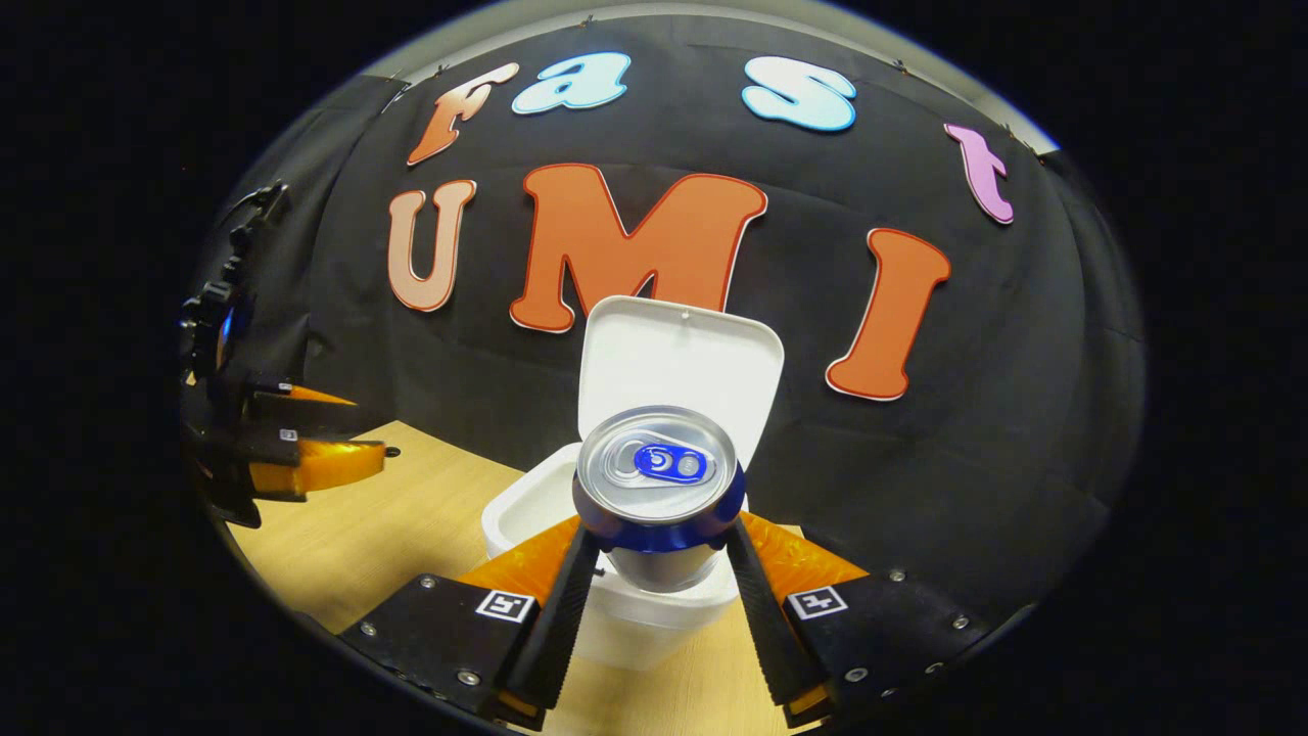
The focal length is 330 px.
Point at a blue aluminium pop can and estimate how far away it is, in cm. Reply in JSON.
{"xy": [660, 476], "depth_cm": 10.2}
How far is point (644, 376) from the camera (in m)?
0.30
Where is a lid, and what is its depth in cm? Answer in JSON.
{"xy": [683, 356], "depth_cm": 28.6}
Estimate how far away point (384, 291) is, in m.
0.52
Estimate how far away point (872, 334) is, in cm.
38.5
